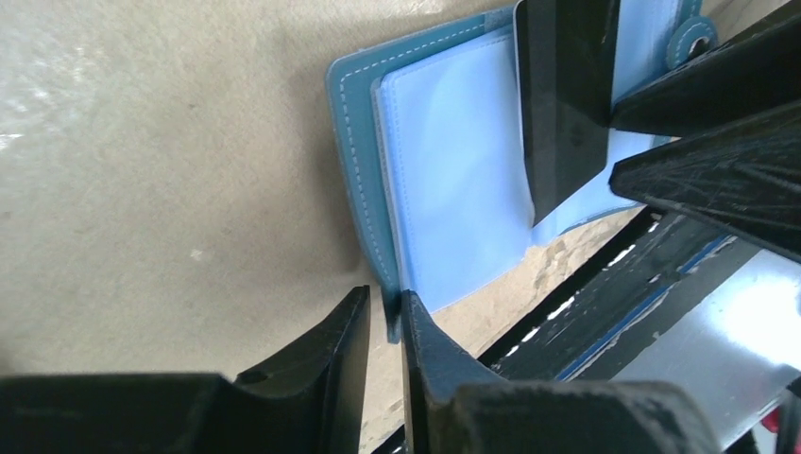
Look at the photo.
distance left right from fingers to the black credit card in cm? Looks like 5.9 cm right.
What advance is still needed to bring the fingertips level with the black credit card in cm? Around 5.4 cm forward.
